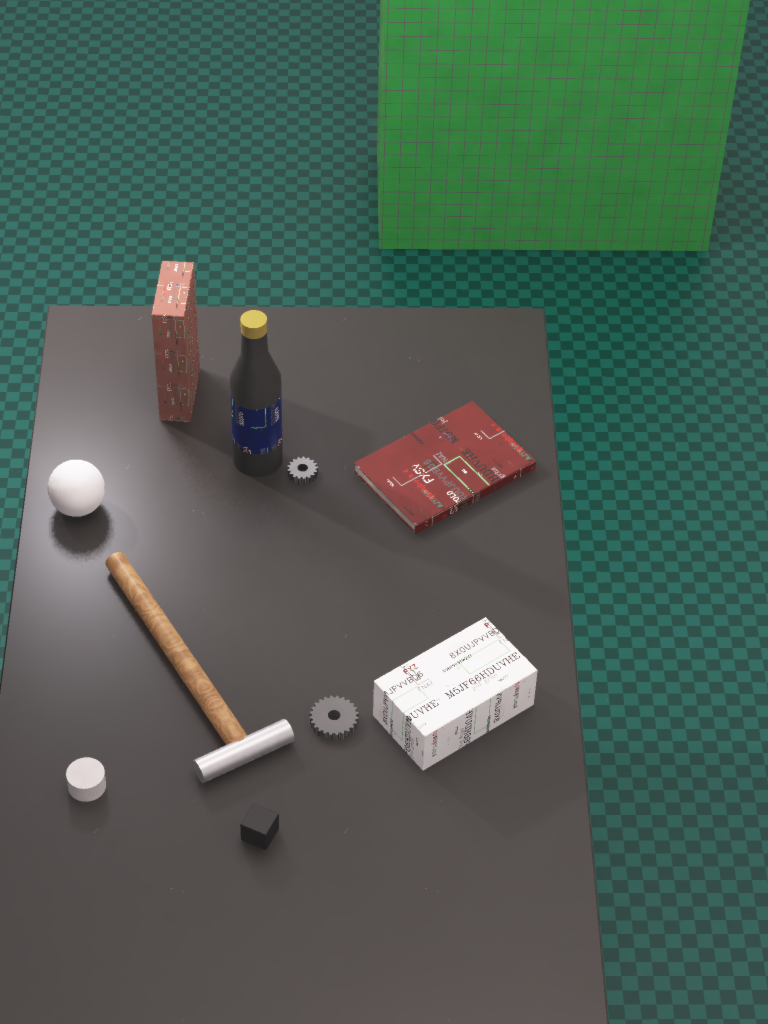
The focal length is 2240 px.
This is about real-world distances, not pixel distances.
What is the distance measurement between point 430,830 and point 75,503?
58.8 centimetres

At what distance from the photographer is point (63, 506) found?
260.9cm

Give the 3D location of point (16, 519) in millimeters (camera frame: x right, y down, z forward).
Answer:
(-585, 12, 3562)

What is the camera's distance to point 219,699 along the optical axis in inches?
96.03

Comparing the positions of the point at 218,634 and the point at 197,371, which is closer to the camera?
the point at 218,634

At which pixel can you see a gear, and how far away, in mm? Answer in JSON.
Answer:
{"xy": [337, 725], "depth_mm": 2436}

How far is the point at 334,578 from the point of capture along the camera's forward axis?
2.590 metres

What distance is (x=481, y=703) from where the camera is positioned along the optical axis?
7.858 feet

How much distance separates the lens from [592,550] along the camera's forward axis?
11.625 ft

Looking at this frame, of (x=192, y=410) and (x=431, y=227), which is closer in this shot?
(x=192, y=410)

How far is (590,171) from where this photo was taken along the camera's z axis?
388.4 centimetres

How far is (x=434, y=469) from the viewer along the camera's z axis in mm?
2688

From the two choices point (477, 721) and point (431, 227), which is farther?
point (431, 227)

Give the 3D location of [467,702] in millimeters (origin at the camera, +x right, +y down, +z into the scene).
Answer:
(89, 204, 2394)

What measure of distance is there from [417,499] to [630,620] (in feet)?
2.894

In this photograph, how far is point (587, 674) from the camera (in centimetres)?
337.6

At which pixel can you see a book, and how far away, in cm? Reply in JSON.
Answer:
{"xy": [444, 466], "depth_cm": 269.2}

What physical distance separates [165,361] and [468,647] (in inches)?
21.10

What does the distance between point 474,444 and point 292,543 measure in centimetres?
26.4
